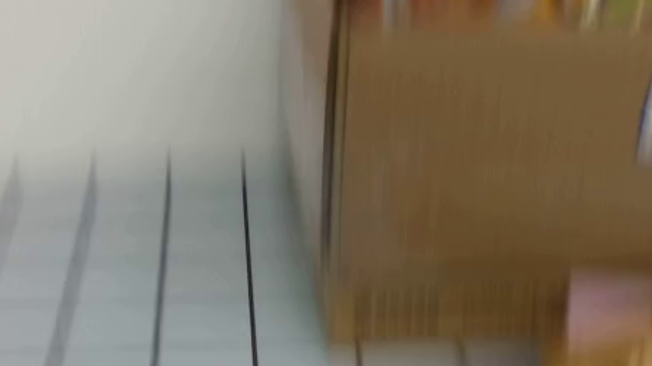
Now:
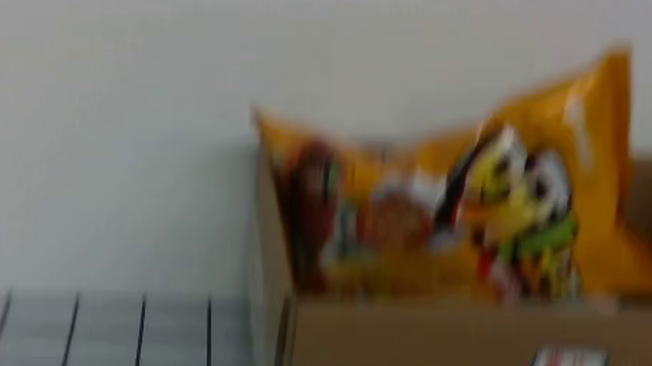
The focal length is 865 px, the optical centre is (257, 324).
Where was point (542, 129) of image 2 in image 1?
out of view
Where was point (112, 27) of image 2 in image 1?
out of view
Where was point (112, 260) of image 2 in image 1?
[131, 133]
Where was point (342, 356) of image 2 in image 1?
[408, 113]
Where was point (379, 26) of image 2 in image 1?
out of view
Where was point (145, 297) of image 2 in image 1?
[171, 179]
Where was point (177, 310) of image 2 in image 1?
[207, 189]
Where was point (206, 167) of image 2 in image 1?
[228, 7]
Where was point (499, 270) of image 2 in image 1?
hidden
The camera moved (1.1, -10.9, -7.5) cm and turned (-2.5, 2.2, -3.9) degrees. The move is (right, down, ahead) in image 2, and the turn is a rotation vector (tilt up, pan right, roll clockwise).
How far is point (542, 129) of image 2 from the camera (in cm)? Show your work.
Match in image 1: out of view, so can't triangulate
Depth ≈ 48.4 cm
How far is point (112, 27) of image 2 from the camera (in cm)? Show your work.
Match in image 1: out of view, so can't triangulate
Depth ≈ 54.1 cm
